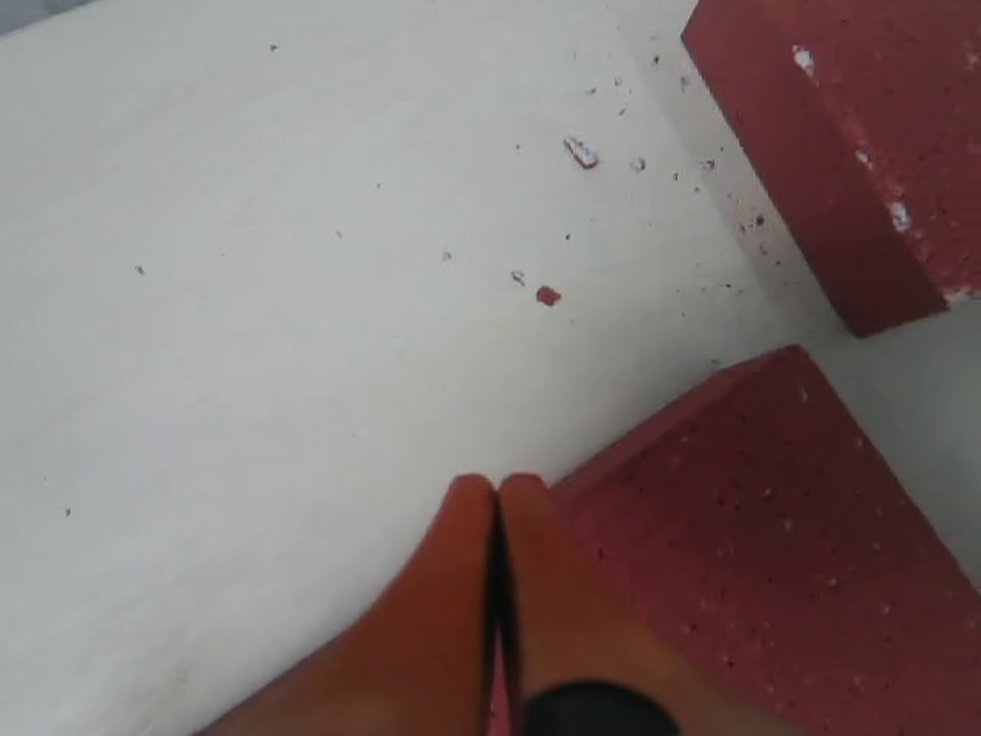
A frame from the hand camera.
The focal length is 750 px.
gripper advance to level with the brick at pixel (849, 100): 11.6 cm
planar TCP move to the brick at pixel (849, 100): 9.7 cm right, 5.9 cm up
